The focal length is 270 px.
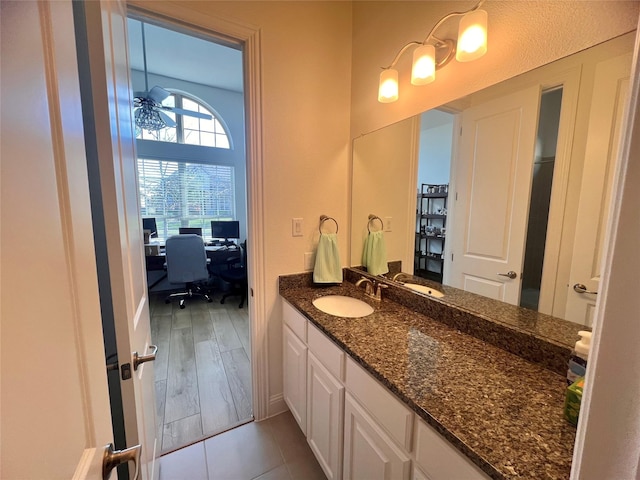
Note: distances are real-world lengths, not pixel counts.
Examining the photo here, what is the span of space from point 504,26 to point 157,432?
249cm

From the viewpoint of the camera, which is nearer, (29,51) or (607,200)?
(29,51)

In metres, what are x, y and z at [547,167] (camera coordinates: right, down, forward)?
(0.81, -0.26, 0.96)

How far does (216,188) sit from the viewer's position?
4684 millimetres

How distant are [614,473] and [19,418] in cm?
72

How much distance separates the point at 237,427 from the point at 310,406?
25.5 inches

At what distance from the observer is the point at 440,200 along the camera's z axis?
55.1 inches

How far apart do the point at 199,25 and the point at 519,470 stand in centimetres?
206

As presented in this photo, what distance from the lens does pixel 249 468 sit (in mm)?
1437

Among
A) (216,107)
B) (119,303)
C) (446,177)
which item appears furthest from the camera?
(216,107)

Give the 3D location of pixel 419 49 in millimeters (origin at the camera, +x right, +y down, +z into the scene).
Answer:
(448, -857, 1211)

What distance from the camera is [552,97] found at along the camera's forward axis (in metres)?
0.94

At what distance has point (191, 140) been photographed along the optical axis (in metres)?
4.42

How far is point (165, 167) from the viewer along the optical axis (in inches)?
167

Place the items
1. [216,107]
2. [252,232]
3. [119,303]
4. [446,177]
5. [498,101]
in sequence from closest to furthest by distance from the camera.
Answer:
1. [119,303]
2. [498,101]
3. [446,177]
4. [252,232]
5. [216,107]

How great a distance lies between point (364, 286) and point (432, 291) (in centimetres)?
48

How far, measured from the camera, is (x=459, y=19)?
1.15m

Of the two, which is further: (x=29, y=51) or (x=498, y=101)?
(x=498, y=101)

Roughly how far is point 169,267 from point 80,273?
11.3ft

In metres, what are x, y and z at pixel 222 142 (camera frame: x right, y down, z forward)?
(-1.69, -1.69, 4.67)

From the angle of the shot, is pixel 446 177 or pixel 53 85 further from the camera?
pixel 446 177

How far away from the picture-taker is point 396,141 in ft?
5.32

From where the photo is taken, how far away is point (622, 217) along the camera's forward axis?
342 millimetres
